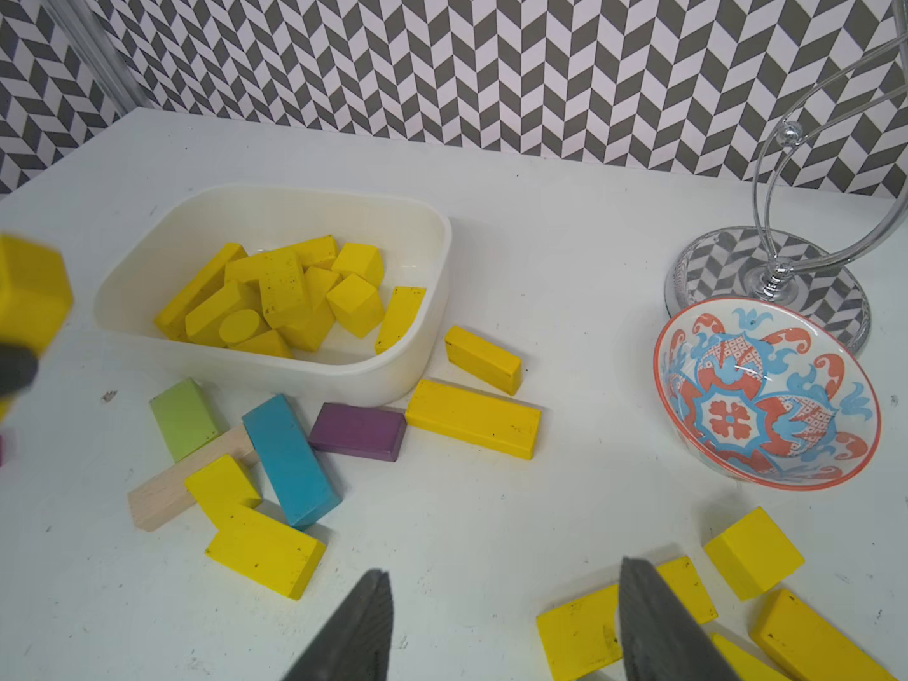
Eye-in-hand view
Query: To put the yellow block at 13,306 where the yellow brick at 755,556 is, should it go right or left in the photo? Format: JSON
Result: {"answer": "right"}
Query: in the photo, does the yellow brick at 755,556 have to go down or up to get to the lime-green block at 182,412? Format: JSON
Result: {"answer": "up"}
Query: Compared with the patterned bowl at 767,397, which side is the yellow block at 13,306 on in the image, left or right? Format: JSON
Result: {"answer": "left"}
